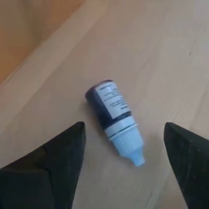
**Please give the horizontal and the vertical move that line up the jaws with the small dark food coloring bottle located at <115, 118>.**
Left: 0.6 centimetres; up: 1.4 centimetres.

